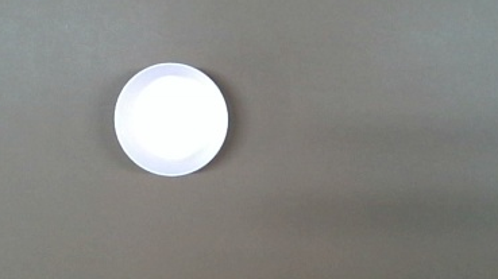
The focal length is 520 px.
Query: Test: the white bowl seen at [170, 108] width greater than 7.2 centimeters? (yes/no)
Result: Yes.
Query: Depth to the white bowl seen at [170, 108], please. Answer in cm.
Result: About 58.6 centimeters.
